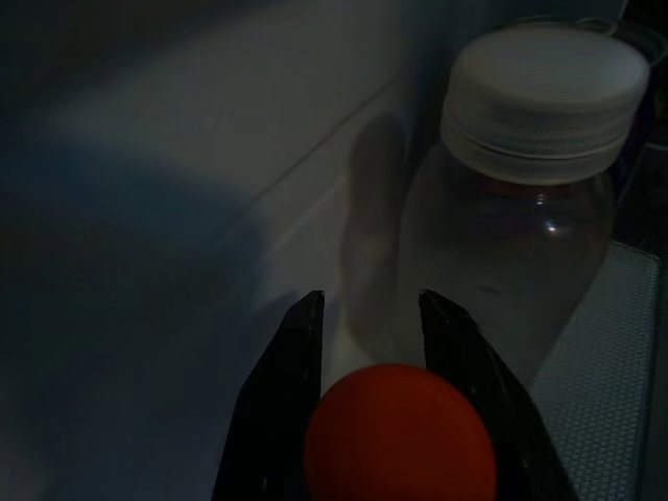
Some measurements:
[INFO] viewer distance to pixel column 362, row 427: 6.1 cm
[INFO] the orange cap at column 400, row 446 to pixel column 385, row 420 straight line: 0.4 cm
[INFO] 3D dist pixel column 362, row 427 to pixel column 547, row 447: 3.0 cm
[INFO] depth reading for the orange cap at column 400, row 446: 5.9 cm
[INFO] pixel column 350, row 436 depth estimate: 6.1 cm
